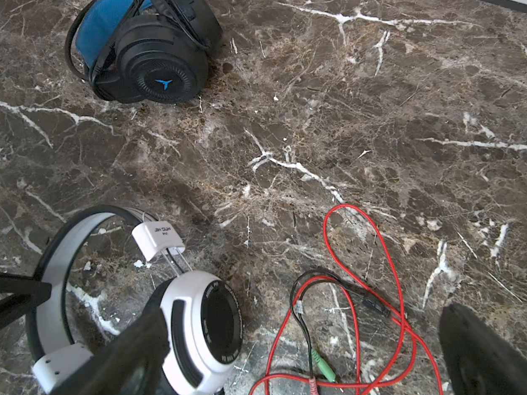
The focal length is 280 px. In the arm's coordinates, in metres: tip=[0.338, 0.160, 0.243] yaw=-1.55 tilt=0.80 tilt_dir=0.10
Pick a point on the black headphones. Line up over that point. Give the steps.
Black headphones: pixel (151, 62)
Going straight down, the gripper lands at: (318, 280)
Error right in the picture ≈ -0.178 m
Error up in the picture ≈ 0.212 m
Picture right, in the arm's axes = (cos(yaw), sin(yaw)) = (cos(-1.55), sin(-1.55)) = (0.021, -1.000)
Picture up, in the arm's axes = (-sin(yaw), cos(yaw)) = (1.000, 0.021)
Move = error right × picture right + error up × picture up = -0.178 × (0.021, -1.000) + 0.212 × (1.000, 0.021) = (0.208, 0.182) m
Goal = tip + move = (0.338, 0.160) + (0.208, 0.182) = (0.546, 0.342) m
Distance to move = √(0.208² + 0.182²) = 0.276 m
Lined up before moving (within 0.02 m)? 0.276 ≥ 0.02, so no
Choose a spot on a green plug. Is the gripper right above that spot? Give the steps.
Green plug: pixel (318, 360)
Going straight down, the gripper lands at: (318, 280)
Error right in the picture ≈ -0.002 m
Error up in the picture ≈ -0.071 m
Picture right, in the arm's axes = (cos(yaw), sin(yaw)) = (cos(-1.55), sin(-1.55)) = (0.021, -1.000)
Picture up, in the arm's axes = (-sin(yaw), cos(yaw)) = (1.000, 0.021)
Move = error right × picture right + error up × picture up = -0.002 × (0.021, -1.000) + (-0.071) × (1.000, 0.021) = (-0.071, 0.001) m
Goal = tip + move = (0.338, 0.160) + (-0.071, 0.001) = (0.267, 0.161) m
Distance to move = √((-0.071)² + 0.001²) = 0.071 m
Lined up (within 0.02 m)? 0.071 ≥ 0.02, so no
